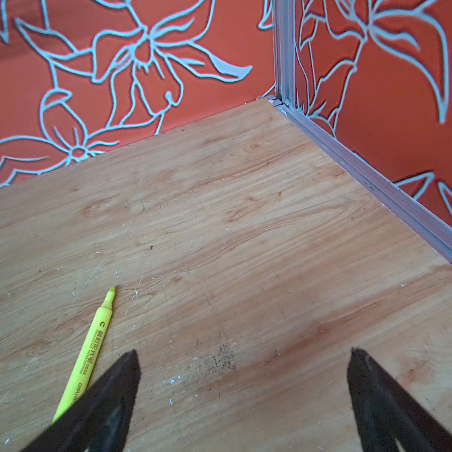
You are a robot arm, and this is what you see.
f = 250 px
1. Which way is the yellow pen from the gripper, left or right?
left
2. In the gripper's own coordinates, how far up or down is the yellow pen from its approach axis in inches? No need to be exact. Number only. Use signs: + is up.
-5
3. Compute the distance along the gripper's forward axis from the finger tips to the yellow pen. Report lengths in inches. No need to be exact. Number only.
3
